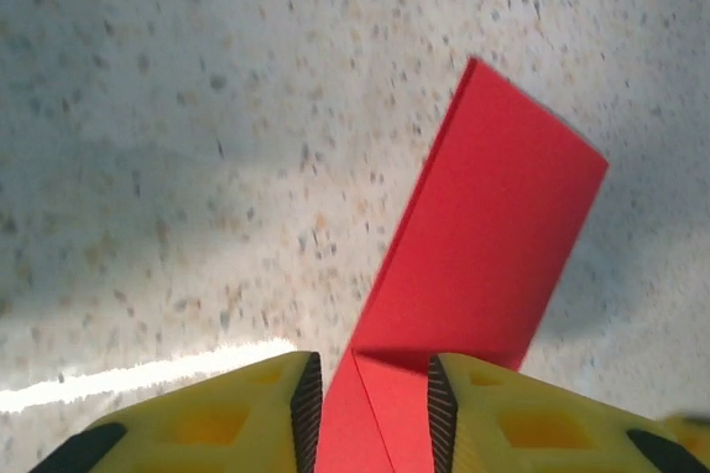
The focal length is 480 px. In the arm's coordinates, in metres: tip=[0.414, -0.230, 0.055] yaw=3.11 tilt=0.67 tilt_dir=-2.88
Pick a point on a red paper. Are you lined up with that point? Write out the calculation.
Red paper: at (510, 180)
Where the gripper would land if it went straight down: (276, 290)
Error right in the image: about 0.091 m
Error up in the image: about 0.016 m
Image right, in the arm's axes = (cos(yaw), sin(yaw)) = (cos(3.11), sin(3.11)) = (-1.000, 0.032)
Image up, in the arm's axes = (-sin(yaw), cos(yaw)) = (-0.032, -1.000)
Move = error right * image right + error up * image up = 0.091 * (-1.000, 0.032) + 0.016 * (-0.032, -1.000) = (-0.092, -0.013) m
Goal = tip + move = (0.414, -0.230) + (-0.092, -0.013) = (0.322, -0.243) m
Distance to move = sqrt((-0.092)^2 + (-0.013)^2) = 0.093 m
Lined up (within 0.02 m)? 0.093 >= 0.02, so no
